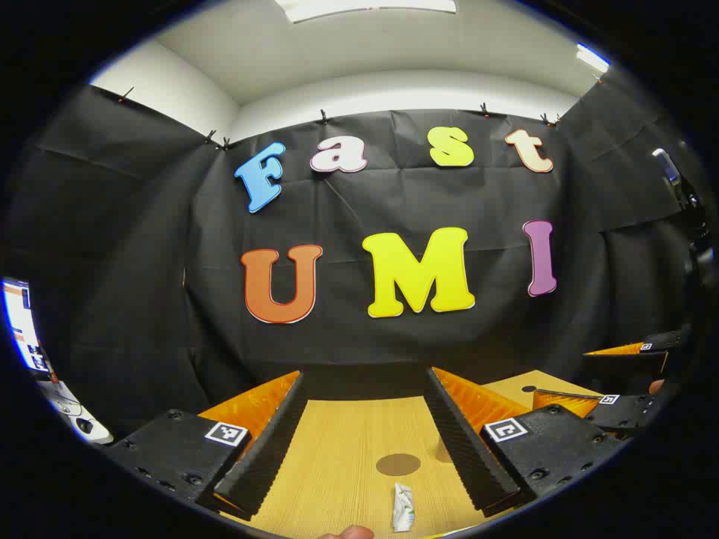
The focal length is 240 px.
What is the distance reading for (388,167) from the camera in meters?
0.782

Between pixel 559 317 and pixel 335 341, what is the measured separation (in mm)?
793

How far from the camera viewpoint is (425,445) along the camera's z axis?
1.230 ft

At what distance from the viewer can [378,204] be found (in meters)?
0.747

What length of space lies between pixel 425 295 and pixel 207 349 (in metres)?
0.767

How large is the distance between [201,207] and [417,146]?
0.882m

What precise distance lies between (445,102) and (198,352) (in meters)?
1.673

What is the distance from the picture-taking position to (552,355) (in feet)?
2.018

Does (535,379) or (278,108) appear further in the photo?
(278,108)

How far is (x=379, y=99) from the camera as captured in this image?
3.109 feet

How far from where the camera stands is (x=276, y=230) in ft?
2.557

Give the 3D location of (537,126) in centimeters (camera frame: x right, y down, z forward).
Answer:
(85.4, -80.5, 71.0)

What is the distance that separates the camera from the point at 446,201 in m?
0.723

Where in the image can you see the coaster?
[398,463]

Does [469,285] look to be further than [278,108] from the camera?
No

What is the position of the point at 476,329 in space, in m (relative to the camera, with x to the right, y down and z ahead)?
(0.351, 0.202, 0.637)

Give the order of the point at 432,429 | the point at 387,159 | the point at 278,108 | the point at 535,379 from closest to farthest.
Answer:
the point at 432,429
the point at 535,379
the point at 387,159
the point at 278,108

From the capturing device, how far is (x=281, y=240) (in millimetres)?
769

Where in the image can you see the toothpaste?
[404, 507]
